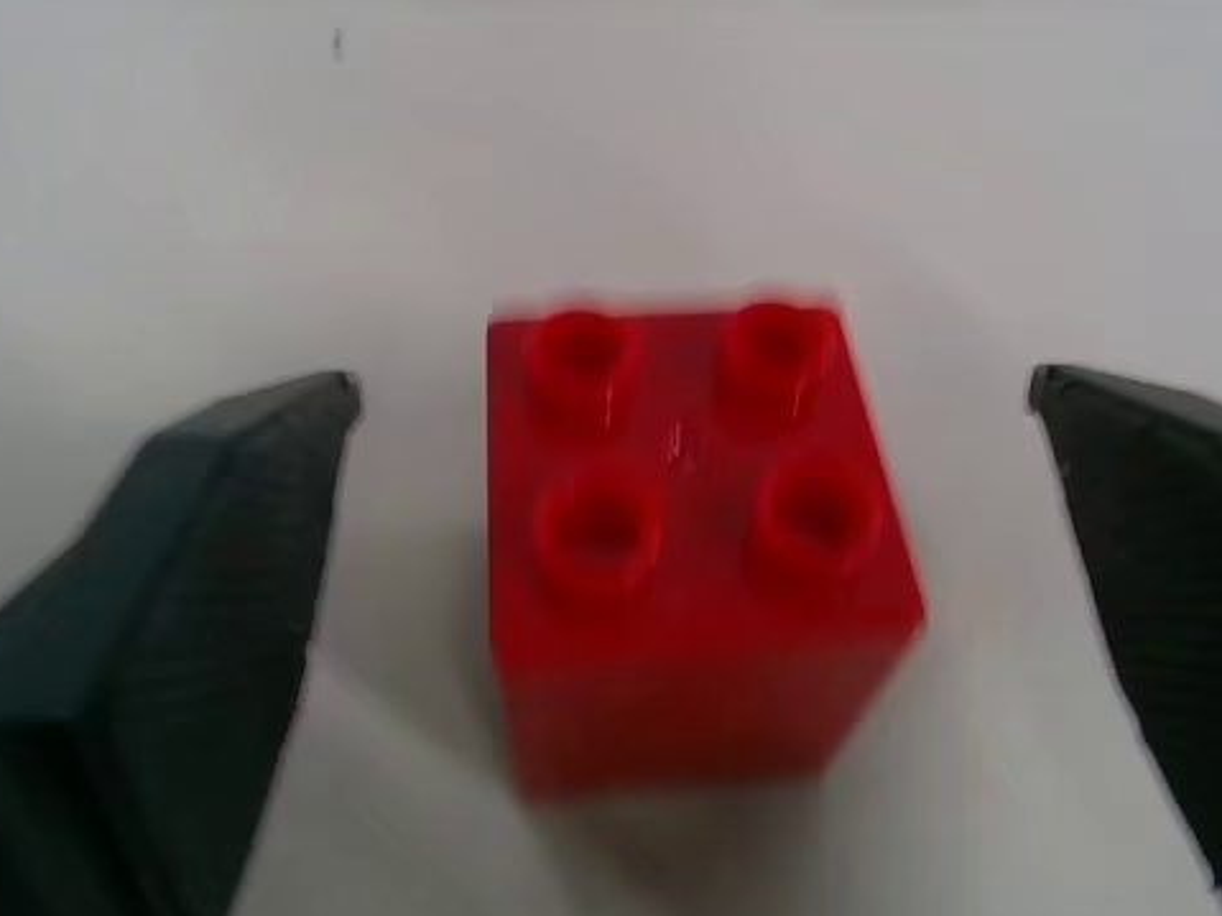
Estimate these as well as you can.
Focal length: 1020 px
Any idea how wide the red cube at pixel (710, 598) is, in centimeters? 3.6 cm
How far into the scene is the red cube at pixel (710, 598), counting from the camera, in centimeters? 8.3 cm
